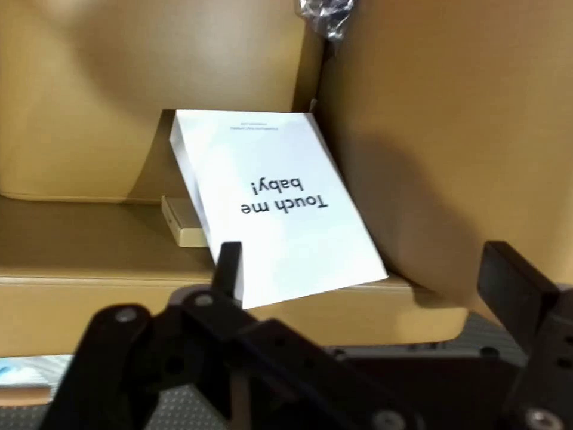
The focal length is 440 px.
Along the camera's viewing axis, the spot at pixel x=370, y=109 is 63.7 centimeters out.
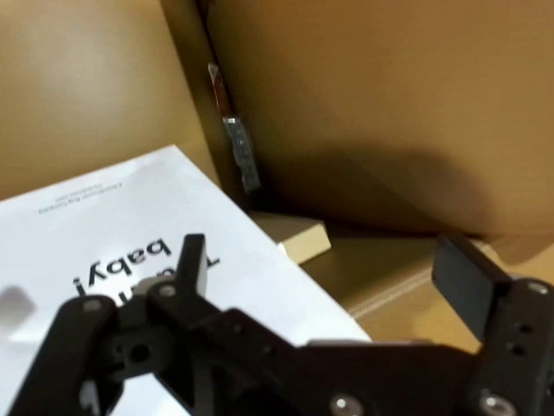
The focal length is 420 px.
Along the camera's viewing axis, the spot at pixel x=283, y=398 is 7.3 centimeters out.
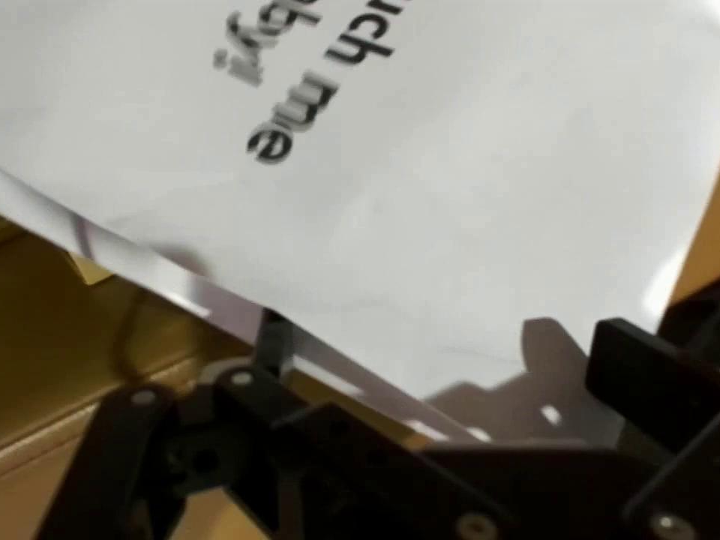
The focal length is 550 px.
Along the camera's viewing axis, the spot at pixel x=603, y=253 is 17.4 centimeters out.
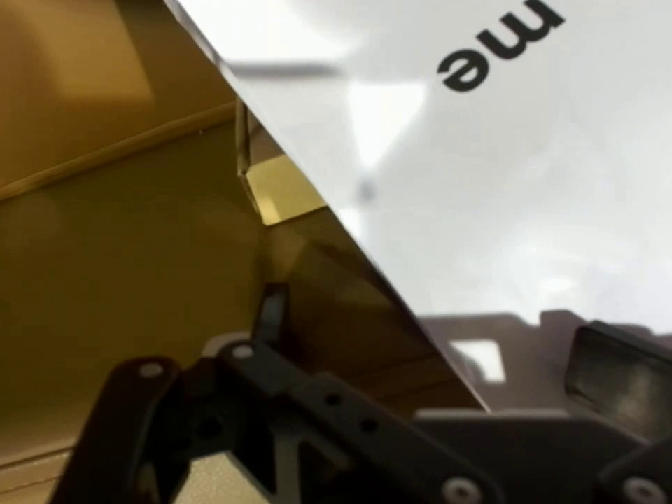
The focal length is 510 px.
Along the camera's viewing axis, the spot at pixel x=54, y=299 is 20.9 centimeters out.
